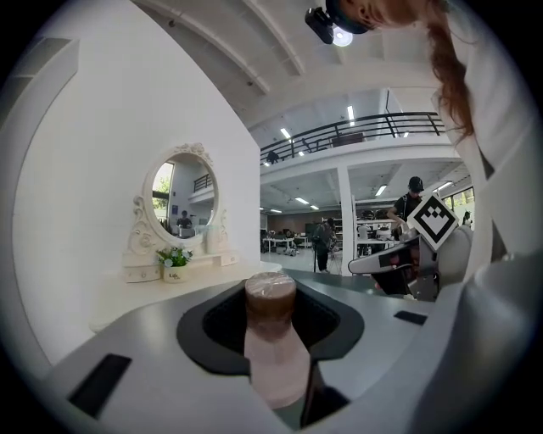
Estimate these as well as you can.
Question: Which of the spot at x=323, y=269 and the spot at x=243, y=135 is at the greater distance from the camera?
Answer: spot at x=323, y=269

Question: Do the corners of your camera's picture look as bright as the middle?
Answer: No, the corners fade to black while the middle is well lit.

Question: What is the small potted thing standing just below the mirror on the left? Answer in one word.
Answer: Plant

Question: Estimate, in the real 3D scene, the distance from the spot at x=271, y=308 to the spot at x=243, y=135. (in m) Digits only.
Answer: 1.544

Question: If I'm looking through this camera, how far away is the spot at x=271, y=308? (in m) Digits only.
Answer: 0.077

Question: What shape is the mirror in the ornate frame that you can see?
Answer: The mirror is oval.

